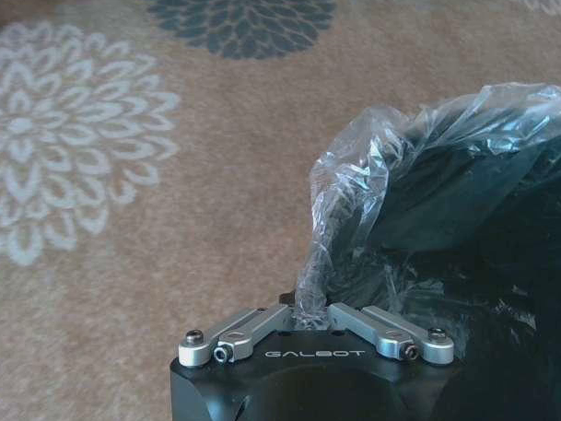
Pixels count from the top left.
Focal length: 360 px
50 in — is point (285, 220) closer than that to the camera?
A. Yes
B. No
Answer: A
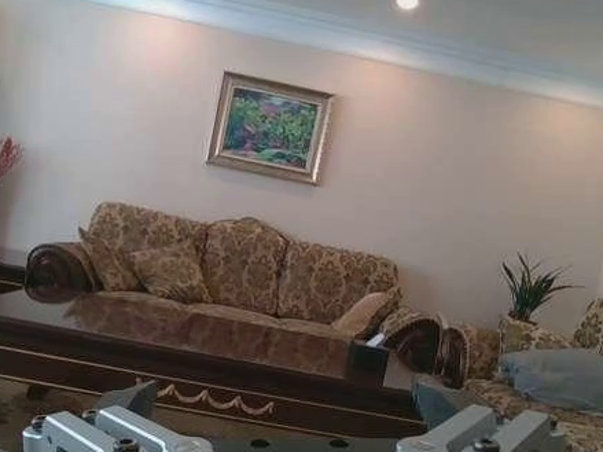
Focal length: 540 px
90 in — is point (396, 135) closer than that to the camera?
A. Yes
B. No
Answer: B
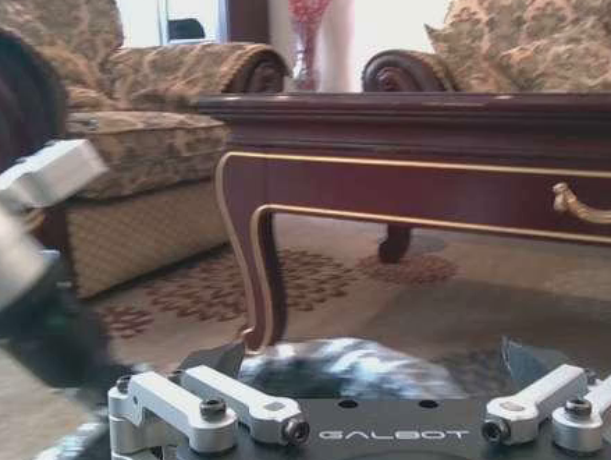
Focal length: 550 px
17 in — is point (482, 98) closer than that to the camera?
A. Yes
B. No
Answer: B
